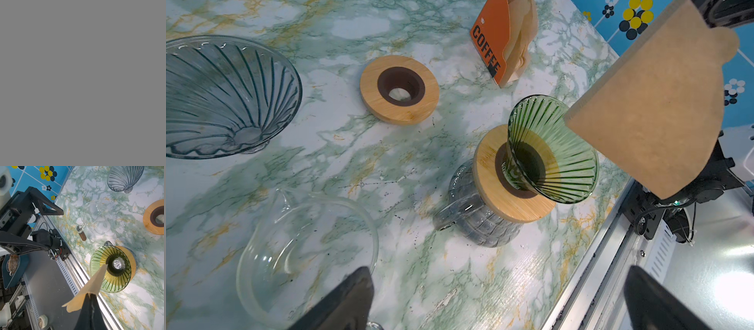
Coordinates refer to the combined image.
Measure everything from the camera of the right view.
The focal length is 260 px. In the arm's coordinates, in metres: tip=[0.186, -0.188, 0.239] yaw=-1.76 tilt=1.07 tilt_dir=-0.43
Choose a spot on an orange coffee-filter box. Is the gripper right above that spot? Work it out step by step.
Orange coffee-filter box: at (491, 33)
Going straight down, the gripper lands at: (405, 295)
Offset right in the image ≈ 0.072 m
Offset up in the image ≈ 0.354 m
Image right, in the arm's axes = (cos(yaw), sin(yaw)) = (cos(-1.76), sin(-1.76)) = (-0.188, -0.982)
Image up, in the arm's axes = (-sin(yaw), cos(yaw)) = (0.982, -0.188)
Move = offset right * image right + offset up * image up = 0.072 * (-0.188, -0.982) + 0.354 * (0.982, -0.188) = (0.334, -0.137) m
Target = tip + move = (0.186, -0.188) + (0.334, -0.137) = (0.520, -0.325) m
Distance to move = sqrt(0.334^2 + (-0.137)^2) = 0.361 m
Lined up (within 0.02 m)? 0.361 >= 0.02, so no
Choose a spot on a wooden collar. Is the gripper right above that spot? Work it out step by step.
Wooden collar: at (398, 90)
Going straight down, the gripper lands at: (405, 295)
Offset right in the image ≈ -0.051 m
Offset up in the image ≈ 0.239 m
Image right, in the arm's axes = (cos(yaw), sin(yaw)) = (cos(-1.76), sin(-1.76)) = (-0.188, -0.982)
Image up, in the arm's axes = (-sin(yaw), cos(yaw)) = (0.982, -0.188)
Move = offset right * image right + offset up * image up = -0.051 * (-0.188, -0.982) + 0.239 * (0.982, -0.188) = (0.244, 0.005) m
Target = tip + move = (0.186, -0.188) + (0.244, 0.005) = (0.430, -0.183) m
Distance to move = sqrt(0.244^2 + 0.005^2) = 0.244 m
Lined up (within 0.02 m)? 0.244 >= 0.02, so no
